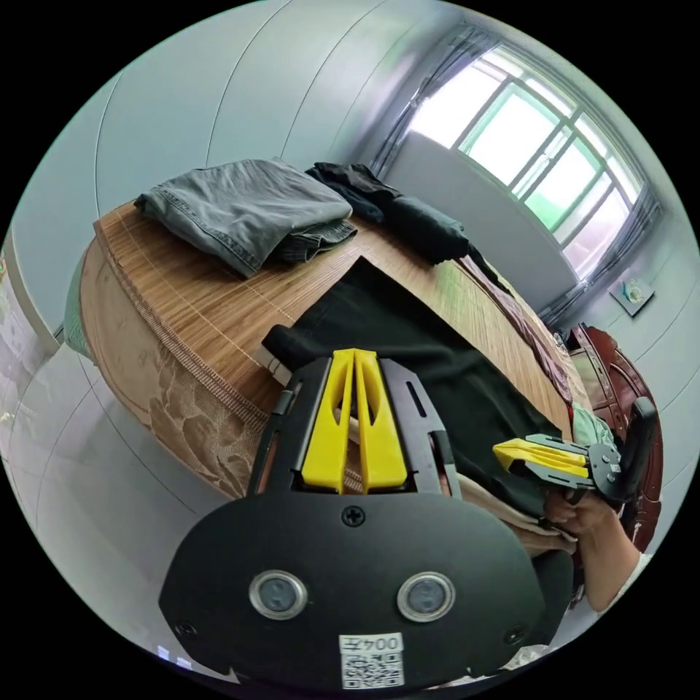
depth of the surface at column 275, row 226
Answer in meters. About 0.234 meters.
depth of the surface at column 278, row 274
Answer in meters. About 0.278 meters.
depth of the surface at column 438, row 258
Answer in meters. About 0.577 meters.
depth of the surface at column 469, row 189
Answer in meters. About 1.598 meters.
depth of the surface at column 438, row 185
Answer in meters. About 1.728 meters.
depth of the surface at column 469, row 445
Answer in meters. About 0.254 meters.
